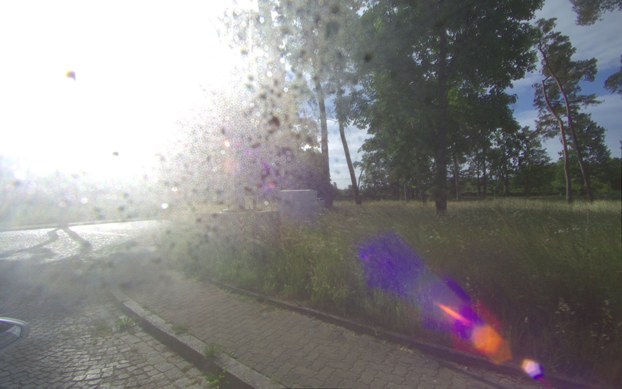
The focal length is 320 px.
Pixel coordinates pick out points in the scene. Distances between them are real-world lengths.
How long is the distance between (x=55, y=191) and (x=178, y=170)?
2720cm

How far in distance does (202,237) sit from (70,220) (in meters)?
20.6

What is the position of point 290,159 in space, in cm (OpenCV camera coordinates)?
(-76, -145, 1168)

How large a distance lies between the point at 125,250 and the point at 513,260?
10031 mm

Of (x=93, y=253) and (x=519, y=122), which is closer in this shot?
(x=93, y=253)

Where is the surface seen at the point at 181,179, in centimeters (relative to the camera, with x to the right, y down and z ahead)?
(-1886, -292, 4610)

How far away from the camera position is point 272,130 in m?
11.3

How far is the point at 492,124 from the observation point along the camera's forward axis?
15.6 metres

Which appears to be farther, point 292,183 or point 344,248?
point 292,183

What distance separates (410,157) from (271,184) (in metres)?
10.6

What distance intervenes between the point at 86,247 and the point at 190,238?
21.5 ft

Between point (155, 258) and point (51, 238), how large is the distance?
8381 millimetres

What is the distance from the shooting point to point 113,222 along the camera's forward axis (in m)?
22.6

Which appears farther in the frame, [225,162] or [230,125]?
[225,162]

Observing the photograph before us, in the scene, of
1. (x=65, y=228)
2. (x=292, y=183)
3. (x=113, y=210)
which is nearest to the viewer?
(x=292, y=183)

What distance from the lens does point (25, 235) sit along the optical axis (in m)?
14.0

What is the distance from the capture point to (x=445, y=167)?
1667cm

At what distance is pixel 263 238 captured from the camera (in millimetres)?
5774

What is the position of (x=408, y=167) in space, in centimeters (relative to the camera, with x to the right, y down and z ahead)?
(532, -174, 1746)

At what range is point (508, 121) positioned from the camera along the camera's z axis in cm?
1599

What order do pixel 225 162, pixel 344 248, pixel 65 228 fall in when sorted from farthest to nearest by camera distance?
pixel 225 162 → pixel 65 228 → pixel 344 248

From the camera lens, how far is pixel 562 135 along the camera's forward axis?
4016 cm

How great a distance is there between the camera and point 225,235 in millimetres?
6677
